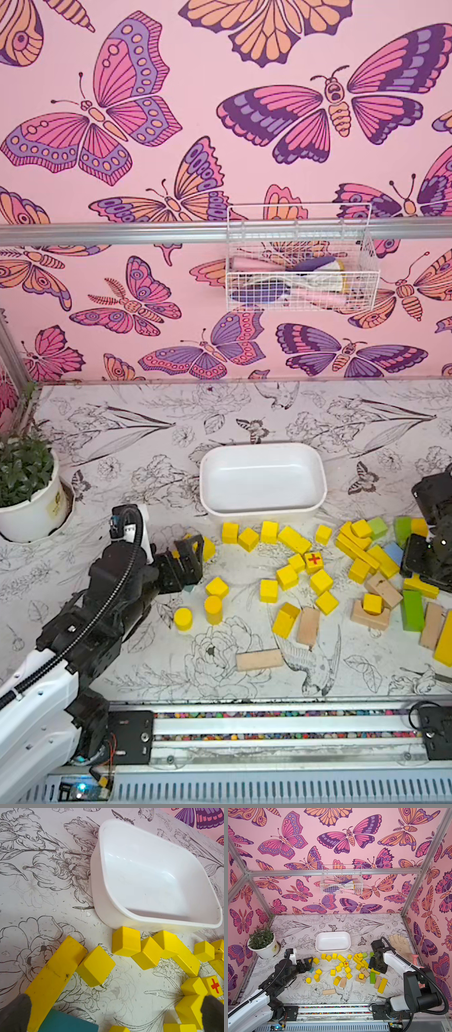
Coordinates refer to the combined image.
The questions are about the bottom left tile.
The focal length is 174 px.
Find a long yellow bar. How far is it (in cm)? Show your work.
Pixel: (54, 977)
Edges: (36, 975), (61, 991)
Span in pixels = √((61 - 36)² + (991 - 975)²) = 30 px
Real span ≈ 3.0 cm
Distance from the camera = focal length × real span / span in pixels = 174 × 3.0 / 30 = 17.4 cm
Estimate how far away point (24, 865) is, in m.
0.24
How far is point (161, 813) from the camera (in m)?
0.54
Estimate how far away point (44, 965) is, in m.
0.18
